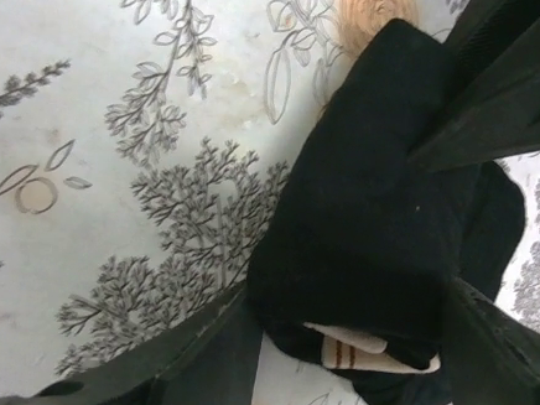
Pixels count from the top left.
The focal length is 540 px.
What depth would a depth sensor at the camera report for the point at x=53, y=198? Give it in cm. Roughly 12.0 cm.
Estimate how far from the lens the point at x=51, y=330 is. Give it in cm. Roughly 12.3 cm.
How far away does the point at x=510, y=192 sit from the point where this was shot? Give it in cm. Roughly 20.2 cm.
